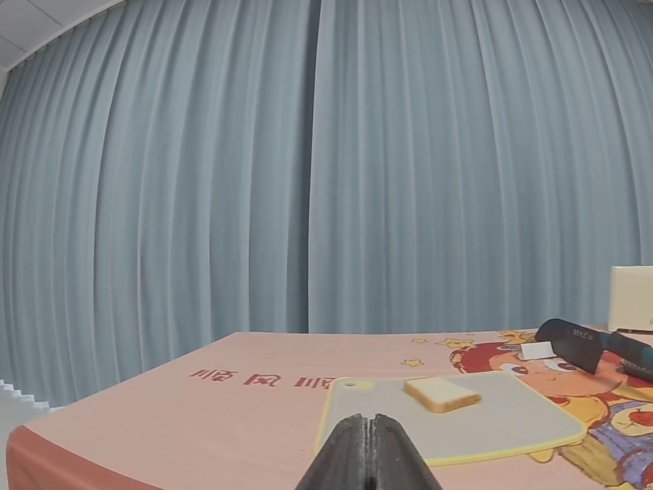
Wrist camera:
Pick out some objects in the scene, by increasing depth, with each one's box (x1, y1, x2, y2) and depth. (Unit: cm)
- grey cutting board: [316, 371, 585, 465]; 26.3 cm
- bread slice: [404, 377, 481, 414]; 31.0 cm

